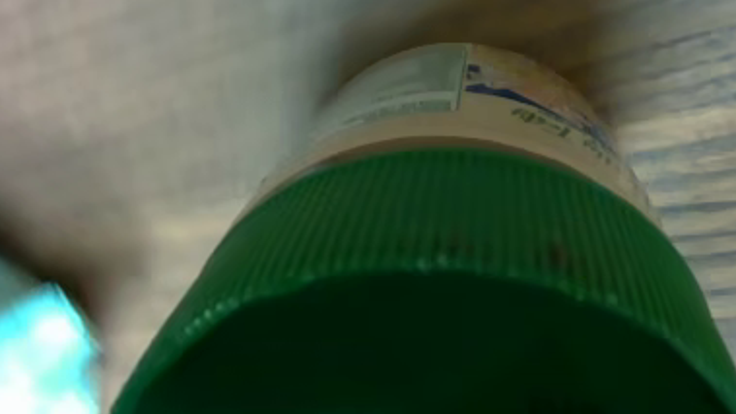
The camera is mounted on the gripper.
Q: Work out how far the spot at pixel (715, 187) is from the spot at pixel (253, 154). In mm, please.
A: around 100 mm
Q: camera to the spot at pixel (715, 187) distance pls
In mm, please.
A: around 124 mm
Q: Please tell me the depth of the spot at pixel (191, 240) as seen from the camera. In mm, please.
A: around 157 mm
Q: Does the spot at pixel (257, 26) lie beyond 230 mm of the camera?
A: no
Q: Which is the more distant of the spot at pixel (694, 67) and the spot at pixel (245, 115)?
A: the spot at pixel (245, 115)
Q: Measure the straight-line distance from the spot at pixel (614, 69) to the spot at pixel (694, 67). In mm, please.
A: around 16 mm
